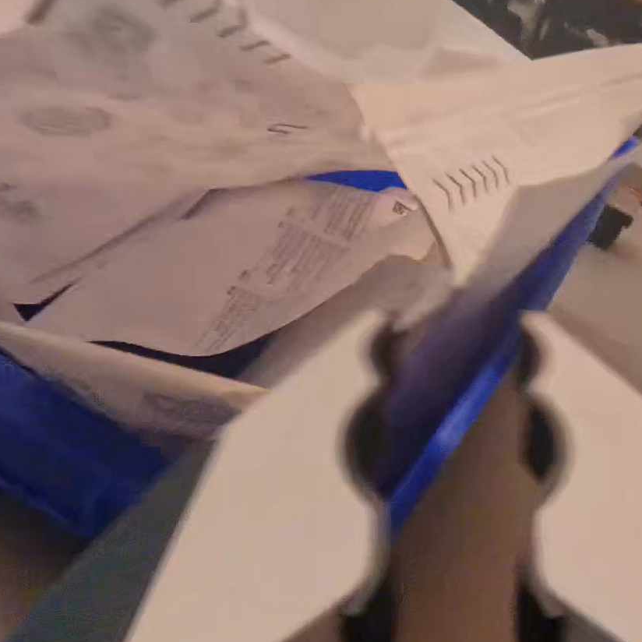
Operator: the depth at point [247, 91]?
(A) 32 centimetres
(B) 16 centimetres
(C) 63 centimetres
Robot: B
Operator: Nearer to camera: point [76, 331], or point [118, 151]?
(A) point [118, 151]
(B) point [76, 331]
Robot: A
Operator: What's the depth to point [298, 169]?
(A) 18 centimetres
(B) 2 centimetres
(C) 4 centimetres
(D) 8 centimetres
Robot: A
